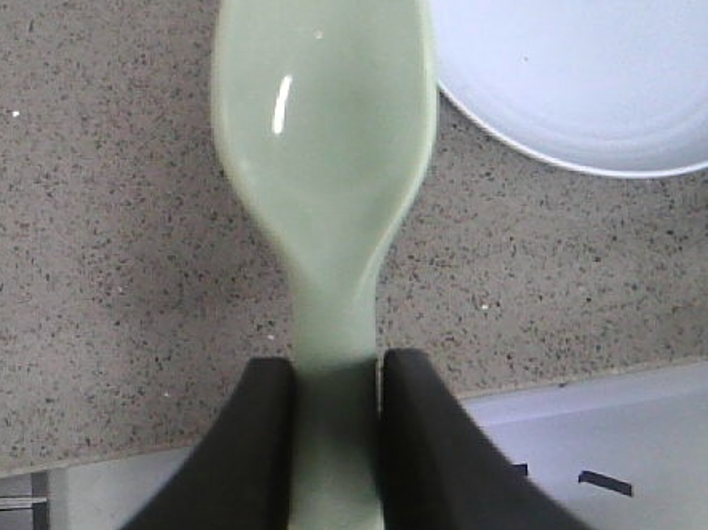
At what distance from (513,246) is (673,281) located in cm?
7.9

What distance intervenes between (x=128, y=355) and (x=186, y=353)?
2.7cm

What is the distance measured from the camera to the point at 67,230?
0.384m

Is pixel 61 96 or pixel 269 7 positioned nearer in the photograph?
pixel 269 7

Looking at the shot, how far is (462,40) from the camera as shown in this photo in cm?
41.3

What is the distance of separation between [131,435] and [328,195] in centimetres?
26.9

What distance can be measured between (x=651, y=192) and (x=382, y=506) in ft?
1.099

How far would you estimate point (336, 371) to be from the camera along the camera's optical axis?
0.378 feet

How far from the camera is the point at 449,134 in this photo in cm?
40.8

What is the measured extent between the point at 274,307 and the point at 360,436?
26.9 centimetres

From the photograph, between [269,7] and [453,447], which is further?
[269,7]

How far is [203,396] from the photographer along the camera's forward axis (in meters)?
0.367

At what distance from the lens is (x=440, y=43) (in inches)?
15.95

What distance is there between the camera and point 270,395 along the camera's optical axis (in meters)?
0.101

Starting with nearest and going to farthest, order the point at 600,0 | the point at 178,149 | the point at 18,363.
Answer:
the point at 18,363, the point at 178,149, the point at 600,0

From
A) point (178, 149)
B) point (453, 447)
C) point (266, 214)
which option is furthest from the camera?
point (178, 149)

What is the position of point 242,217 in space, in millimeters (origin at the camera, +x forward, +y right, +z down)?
(391, -56, -23)

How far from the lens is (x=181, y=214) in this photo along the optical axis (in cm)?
39.0

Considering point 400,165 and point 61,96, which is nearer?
point 400,165

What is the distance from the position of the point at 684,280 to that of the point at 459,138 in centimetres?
13.1

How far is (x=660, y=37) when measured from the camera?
0.424 metres

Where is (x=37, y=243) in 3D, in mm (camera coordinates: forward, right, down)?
(381, -155, -10)

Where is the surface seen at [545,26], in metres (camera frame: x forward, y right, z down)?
(0.422, 0.104, -0.130)
